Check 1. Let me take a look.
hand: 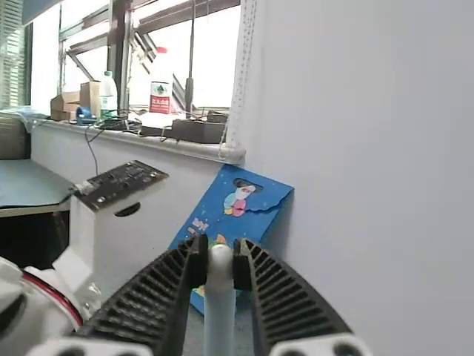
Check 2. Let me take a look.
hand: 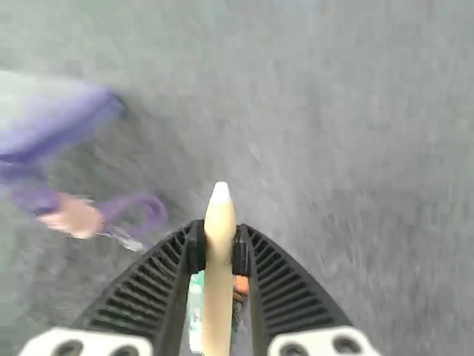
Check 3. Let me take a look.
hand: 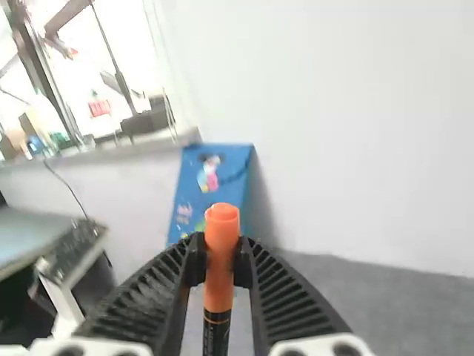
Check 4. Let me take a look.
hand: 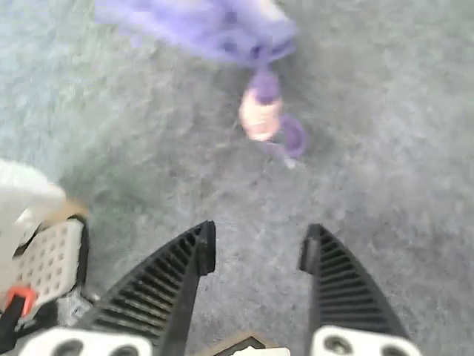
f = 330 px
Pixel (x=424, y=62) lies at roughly twenty-eight centimetres from the camera.
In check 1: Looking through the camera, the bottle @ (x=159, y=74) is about ninety-nine centimetres away.
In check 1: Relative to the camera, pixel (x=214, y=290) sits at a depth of thirteen centimetres.
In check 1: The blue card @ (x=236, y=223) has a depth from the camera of sixty-two centimetres.
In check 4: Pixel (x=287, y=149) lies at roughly twenty-seven centimetres from the camera.
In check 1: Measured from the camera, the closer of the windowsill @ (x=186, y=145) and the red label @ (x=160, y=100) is the windowsill.
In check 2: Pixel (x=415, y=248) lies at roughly twenty-eight centimetres from the camera.
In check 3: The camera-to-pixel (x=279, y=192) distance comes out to sixty-three centimetres.
